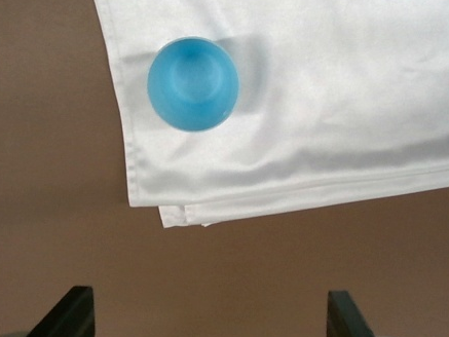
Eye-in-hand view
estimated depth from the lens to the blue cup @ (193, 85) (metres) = 0.319
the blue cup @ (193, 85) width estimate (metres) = 0.073
